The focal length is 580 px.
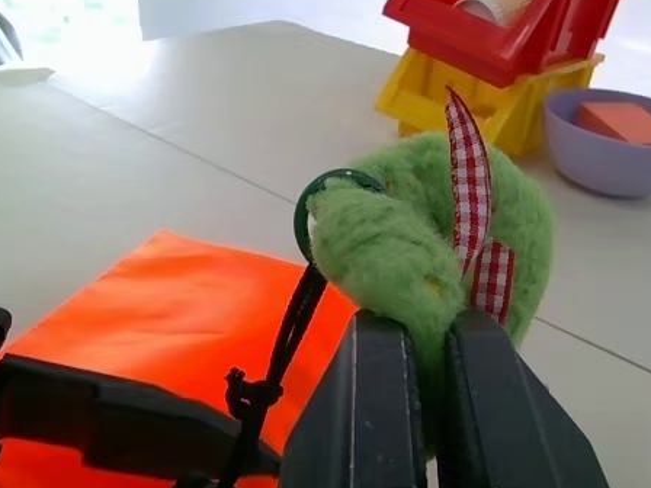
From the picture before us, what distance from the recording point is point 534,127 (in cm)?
49.0

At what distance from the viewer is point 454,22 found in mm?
448

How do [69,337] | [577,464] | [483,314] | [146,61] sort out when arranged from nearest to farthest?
[577,464] → [483,314] → [69,337] → [146,61]

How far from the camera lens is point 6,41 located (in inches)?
45.67

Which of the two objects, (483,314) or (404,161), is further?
(404,161)

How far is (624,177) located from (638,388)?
21.0 cm

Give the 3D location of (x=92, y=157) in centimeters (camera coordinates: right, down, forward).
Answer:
(-18.1, -6.6, 46.3)

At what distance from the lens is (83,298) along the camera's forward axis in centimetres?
28.3

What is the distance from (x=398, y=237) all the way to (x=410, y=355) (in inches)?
0.76

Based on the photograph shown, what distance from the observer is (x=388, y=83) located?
1.688 feet

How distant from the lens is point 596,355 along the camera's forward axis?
0.931ft

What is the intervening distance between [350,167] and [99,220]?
11.98 inches

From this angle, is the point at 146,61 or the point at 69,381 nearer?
the point at 69,381

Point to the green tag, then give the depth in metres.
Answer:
(393, 246), 0.084 metres

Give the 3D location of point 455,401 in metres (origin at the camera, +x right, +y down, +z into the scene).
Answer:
(0.016, 0.019, 0.069)

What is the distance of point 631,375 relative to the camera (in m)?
0.272

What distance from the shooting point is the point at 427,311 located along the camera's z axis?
7.9 cm

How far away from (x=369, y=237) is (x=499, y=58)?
0.387 metres
